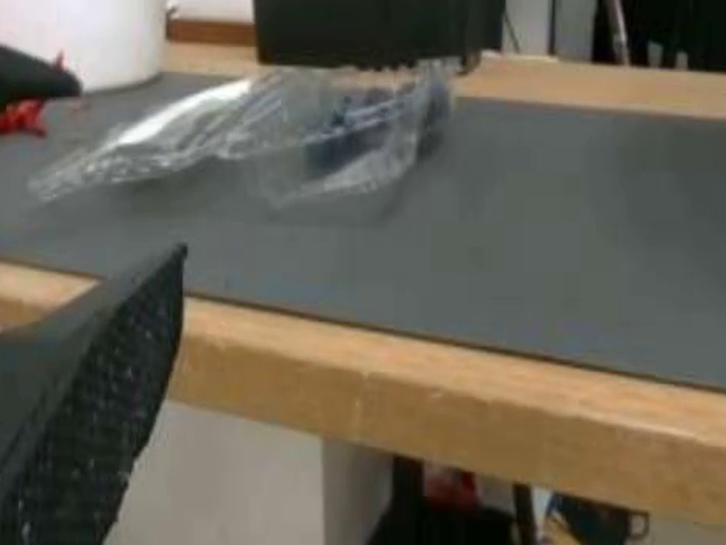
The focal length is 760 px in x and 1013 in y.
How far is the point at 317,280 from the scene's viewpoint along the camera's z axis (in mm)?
302

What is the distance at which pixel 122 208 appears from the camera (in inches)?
15.03

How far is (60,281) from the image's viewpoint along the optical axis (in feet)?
1.018

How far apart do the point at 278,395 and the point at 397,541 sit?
1148mm

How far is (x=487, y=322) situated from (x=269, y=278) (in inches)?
3.57

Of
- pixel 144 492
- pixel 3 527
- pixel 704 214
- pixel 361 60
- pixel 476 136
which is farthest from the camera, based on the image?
pixel 144 492

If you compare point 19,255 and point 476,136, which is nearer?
point 19,255

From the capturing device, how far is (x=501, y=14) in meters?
1.520

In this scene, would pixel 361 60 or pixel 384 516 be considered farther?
pixel 384 516

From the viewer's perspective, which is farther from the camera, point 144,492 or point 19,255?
point 144,492

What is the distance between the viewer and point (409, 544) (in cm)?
134.6

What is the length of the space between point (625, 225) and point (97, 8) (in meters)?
0.454

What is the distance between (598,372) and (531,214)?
0.456 feet

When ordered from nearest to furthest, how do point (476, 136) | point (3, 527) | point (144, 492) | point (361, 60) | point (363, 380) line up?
point (3, 527) < point (363, 380) < point (476, 136) < point (361, 60) < point (144, 492)

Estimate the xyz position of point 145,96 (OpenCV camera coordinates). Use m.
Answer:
(-0.179, -0.110, 0.645)

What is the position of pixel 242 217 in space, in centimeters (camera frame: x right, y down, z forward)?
(-5.7, -2.0, 37.1)

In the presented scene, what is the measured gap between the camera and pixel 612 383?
230 mm

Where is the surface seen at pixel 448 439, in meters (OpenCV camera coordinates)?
(0.027, 0.039, 0.235)

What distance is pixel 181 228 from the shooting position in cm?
35.8

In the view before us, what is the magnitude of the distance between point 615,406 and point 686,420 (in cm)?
2.0

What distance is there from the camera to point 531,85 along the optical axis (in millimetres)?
698

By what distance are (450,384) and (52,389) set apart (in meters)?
0.157

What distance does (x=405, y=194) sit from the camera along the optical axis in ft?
1.310
